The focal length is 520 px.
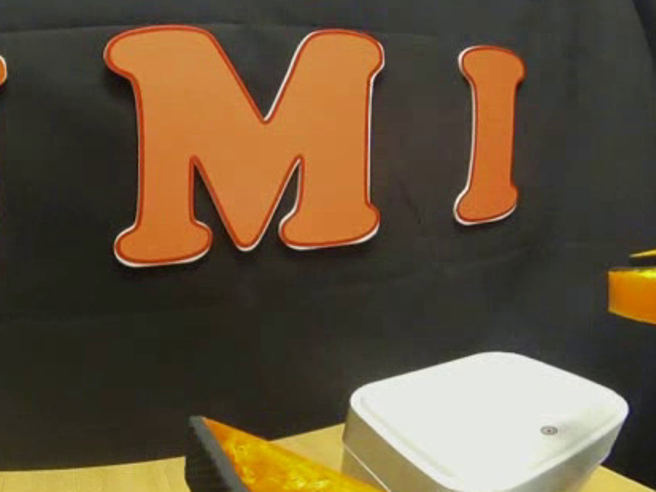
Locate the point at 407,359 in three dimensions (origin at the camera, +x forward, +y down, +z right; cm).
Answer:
(79.8, 19.5, 14.0)

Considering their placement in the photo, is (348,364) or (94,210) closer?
(94,210)

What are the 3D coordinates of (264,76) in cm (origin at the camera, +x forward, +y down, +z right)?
(57.5, -22.3, -6.3)

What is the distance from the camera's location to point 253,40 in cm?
56.1

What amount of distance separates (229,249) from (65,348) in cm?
24.2

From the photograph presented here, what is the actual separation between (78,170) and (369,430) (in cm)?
44.0

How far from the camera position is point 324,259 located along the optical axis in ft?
2.24

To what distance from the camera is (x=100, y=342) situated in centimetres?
56.0

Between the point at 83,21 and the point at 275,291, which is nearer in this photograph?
the point at 83,21

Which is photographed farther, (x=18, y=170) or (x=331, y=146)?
(x=331, y=146)

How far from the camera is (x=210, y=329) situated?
627 mm

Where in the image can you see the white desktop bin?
[488, 429]

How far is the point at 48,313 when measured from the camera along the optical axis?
518 millimetres

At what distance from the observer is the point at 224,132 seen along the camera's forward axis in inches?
22.20

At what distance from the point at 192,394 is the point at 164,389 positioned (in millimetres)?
41

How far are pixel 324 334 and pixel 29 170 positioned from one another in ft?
1.51

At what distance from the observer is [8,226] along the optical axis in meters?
0.47

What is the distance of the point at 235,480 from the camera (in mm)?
112
